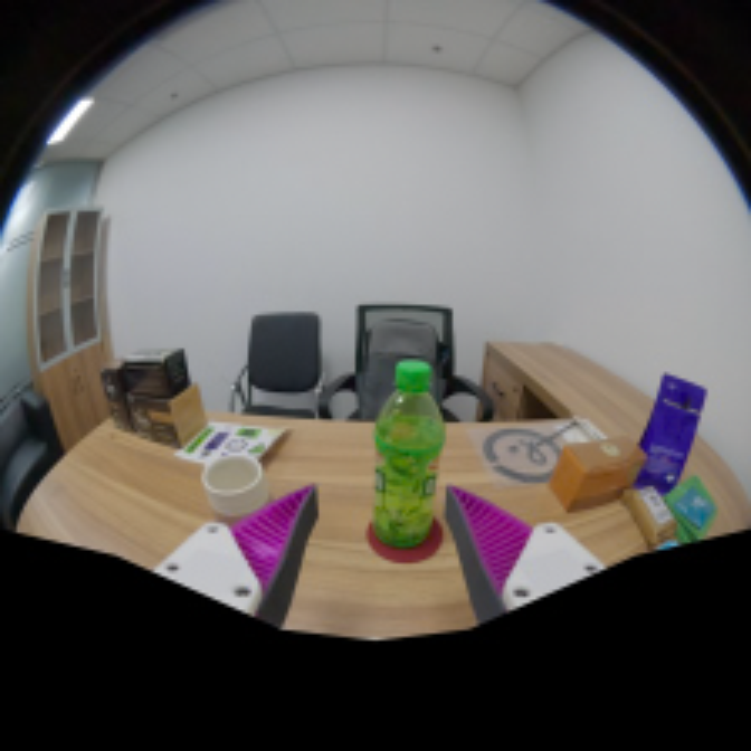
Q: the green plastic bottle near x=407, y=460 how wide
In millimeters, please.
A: 51 millimeters
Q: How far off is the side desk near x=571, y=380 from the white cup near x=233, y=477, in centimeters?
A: 94.1 centimeters
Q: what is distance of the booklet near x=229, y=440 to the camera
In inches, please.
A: 18.6 inches
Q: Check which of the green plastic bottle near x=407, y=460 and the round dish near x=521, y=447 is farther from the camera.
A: the round dish
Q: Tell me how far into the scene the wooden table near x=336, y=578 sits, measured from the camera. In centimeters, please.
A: 24.1 centimeters
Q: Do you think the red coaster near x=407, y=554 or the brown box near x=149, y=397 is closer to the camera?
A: the red coaster
